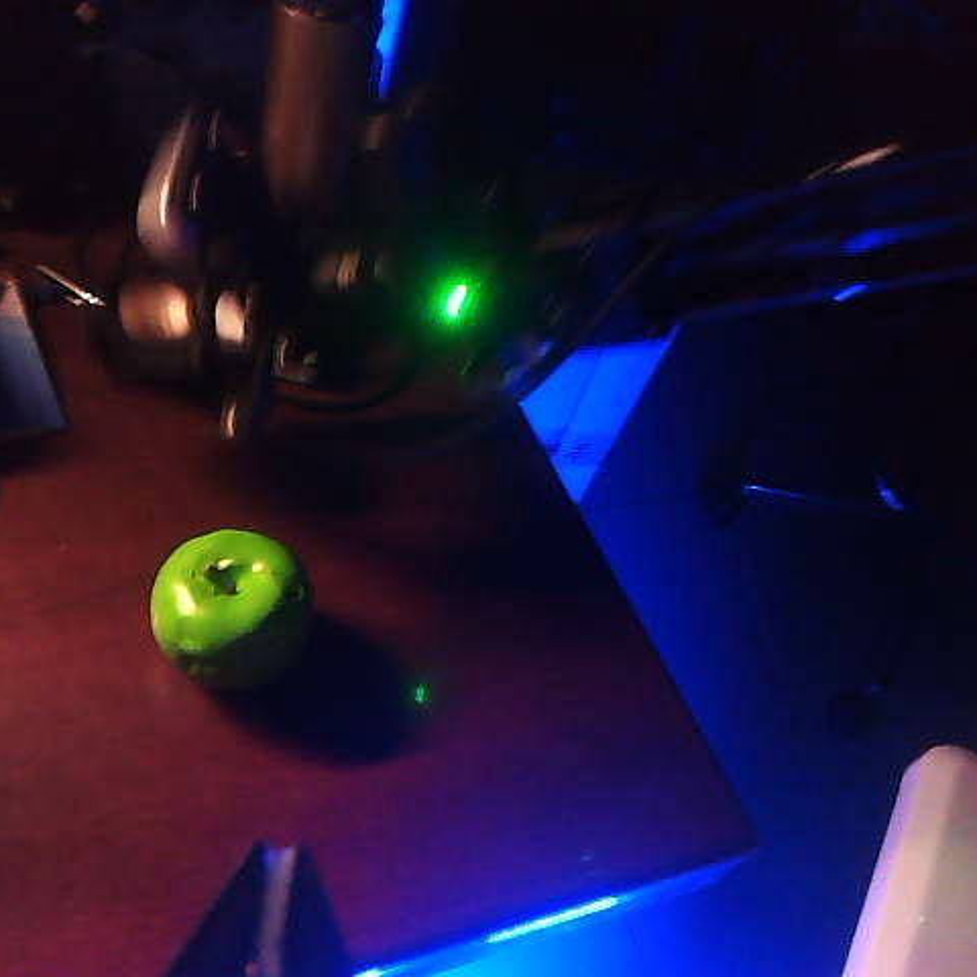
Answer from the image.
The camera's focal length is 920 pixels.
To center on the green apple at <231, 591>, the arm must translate left.
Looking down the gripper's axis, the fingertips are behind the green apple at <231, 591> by 30.4cm.
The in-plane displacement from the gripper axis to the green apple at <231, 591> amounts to 6.0cm left and 18.1cm down.
